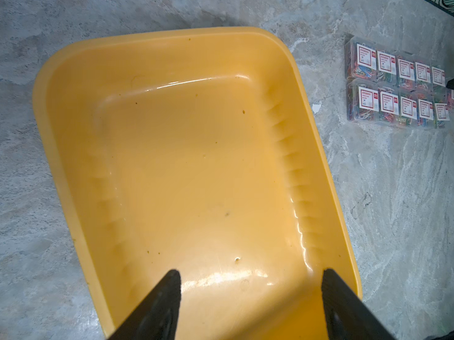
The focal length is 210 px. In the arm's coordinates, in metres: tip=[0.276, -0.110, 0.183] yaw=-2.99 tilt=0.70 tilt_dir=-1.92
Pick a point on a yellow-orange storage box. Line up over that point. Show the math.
Yellow-orange storage box: at (182, 163)
Going straight down, the gripper lands at: (197, 221)
Gap right in the picture ~ -0.021 m
Gap up in the picture ~ 0.067 m
Picture right, in the arm's axes = (cos(yaw), sin(yaw)) = (cos(-2.99), sin(-2.99)) = (-0.989, -0.151)
Picture up, in the arm's axes = (-sin(yaw), cos(yaw)) = (0.151, -0.989)
Move = gap right * picture right + gap up * picture up = -0.021 * (-0.989, -0.151) + 0.067 * (0.151, -0.989) = (0.031, -0.063) m
New position = tip + move = (0.276, -0.110) + (0.031, -0.063) = (0.307, -0.173) m
Length of the move = sqrt(0.031**2 + (-0.063)**2) = 0.070 m
Already lined up (within 0.02 m)? 0.070 >= 0.02, so no
